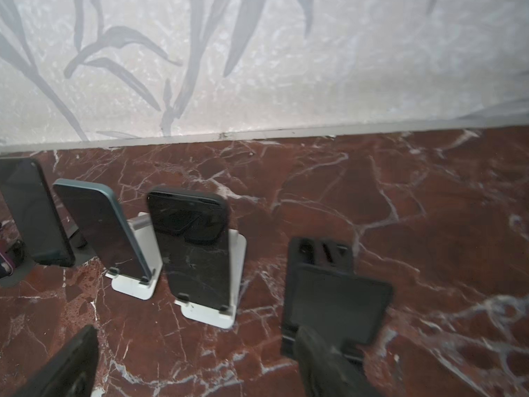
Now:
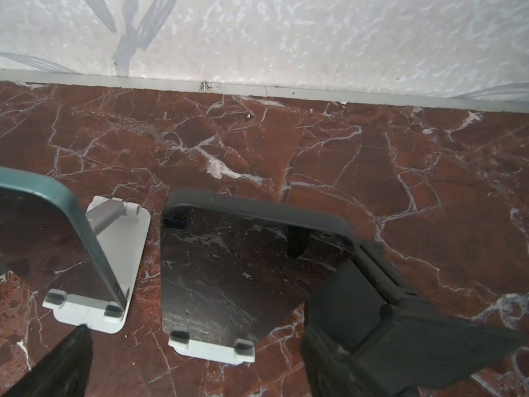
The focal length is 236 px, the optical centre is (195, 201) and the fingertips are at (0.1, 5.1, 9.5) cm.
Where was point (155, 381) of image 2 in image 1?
[169, 335]
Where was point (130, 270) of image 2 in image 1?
[158, 259]
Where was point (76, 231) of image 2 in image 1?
[118, 219]
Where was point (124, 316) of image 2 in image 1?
[151, 288]
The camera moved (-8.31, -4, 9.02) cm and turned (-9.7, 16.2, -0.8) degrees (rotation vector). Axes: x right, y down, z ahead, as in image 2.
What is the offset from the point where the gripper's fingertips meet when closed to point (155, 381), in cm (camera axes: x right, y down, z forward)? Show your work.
Match in image 1: (169, 335)
Lens distortion: small
With the camera's turn undone = (169, 335) rotated by (9.7, -16.2, 0.8) degrees = (101, 293)
Disparity in y = 293 - 381 = -88 px
Pixels from centre = 293 - 201 = 92 px
Depth = (focal length * move down - pixels from centre * move ahead) / disparity = (236 * (-4) - 92 * 9.02) / (-88) = (-944 - 829.84) / (-88) = -1773.84 / (-88) = 20.2 cm
Right of the camera ≈ -3.4 cm
Down from the camera ≈ 14.4 cm
From the fingertips = (right, down, depth) - fingertips = (-3.4, 14.4, 20.2) - (0.1, 5.1, 9.5) = (-3.5, 9.3, 10.7) cm
Between the fingers? no
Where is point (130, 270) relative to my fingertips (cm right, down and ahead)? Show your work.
Match in image 1: (158, 259)
Lens distortion: small
With the camera's turn undone = (158, 259) rotated by (9.7, -16.2, 0.8) degrees = (86, 220)
Disparity in y = 220 - 270 = -50 px
Pixels from centre = 220 - 201 = 19 px
Depth = (focal length * move down - pixels from centre * move ahead) / disparity = (236 * (-4) - 19 * 9.02) / (-50) = (-944 - 171.38) / (-50) = -1115.38 / (-50) = 22.3 cm
Right of the camera ≈ -6.1 cm
Down from the camera ≈ 6.1 cm
From the fingertips = (right, down, depth) - fingertips = (-6.1, 6.1, 22.3) - (0.1, 5.1, 9.5) = (-6.2, 1.0, 12.8) cm
Between the fingers? no
